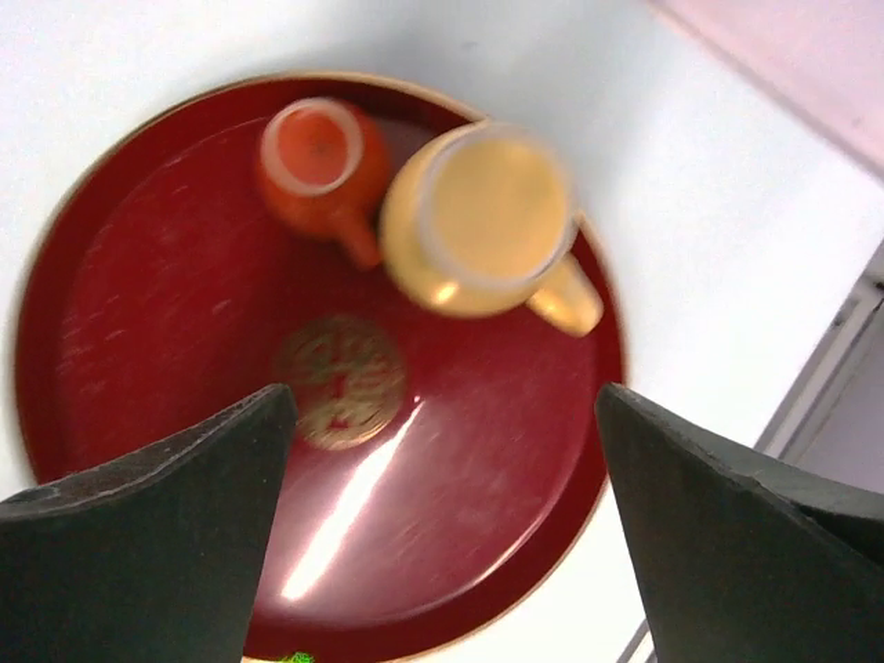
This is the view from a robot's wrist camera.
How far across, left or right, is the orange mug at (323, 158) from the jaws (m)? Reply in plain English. Should be 0.050 meters left.
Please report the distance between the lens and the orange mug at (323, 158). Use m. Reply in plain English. About 0.224 meters.
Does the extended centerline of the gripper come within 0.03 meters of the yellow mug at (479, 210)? yes
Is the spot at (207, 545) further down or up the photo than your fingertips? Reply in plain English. In the photo, the spot at (207, 545) appears further down.
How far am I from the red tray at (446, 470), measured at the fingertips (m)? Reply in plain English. I estimate 0.159 meters.
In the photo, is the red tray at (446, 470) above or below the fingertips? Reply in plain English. In the photo, the red tray at (446, 470) is below the fingertips.
